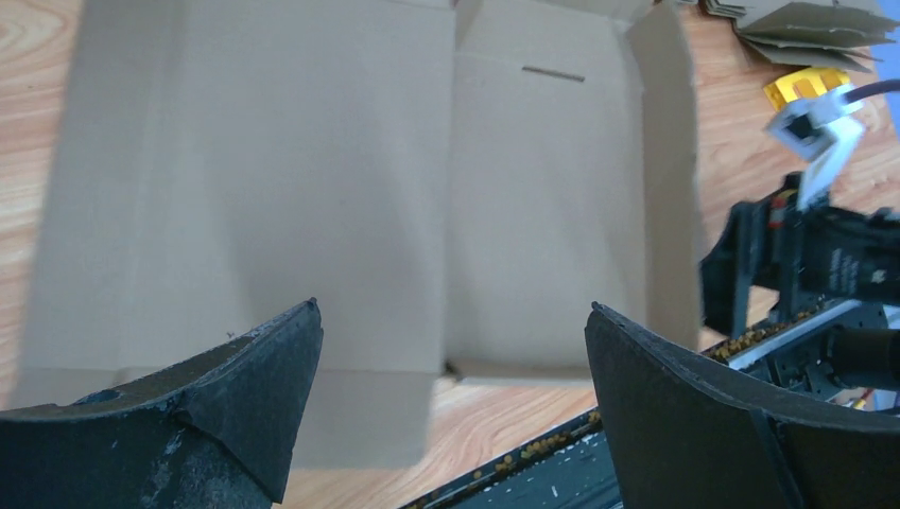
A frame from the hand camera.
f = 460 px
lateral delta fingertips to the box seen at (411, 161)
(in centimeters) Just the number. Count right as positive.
-3.6
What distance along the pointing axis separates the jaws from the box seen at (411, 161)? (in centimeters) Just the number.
20.4
